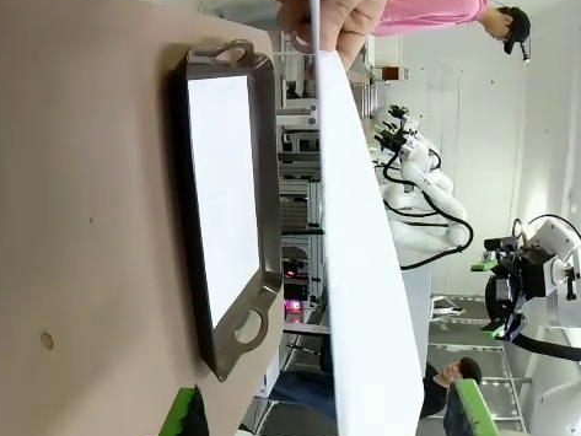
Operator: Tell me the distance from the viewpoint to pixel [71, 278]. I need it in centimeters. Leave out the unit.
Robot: 30.1
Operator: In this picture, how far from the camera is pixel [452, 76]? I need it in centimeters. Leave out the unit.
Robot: 471.6
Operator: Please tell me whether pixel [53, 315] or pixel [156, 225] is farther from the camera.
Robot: pixel [156, 225]
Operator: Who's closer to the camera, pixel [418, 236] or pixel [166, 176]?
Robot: pixel [166, 176]
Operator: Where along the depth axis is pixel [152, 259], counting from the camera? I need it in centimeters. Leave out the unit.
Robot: 41.4
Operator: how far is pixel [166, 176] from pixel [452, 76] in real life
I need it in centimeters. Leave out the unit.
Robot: 498.1
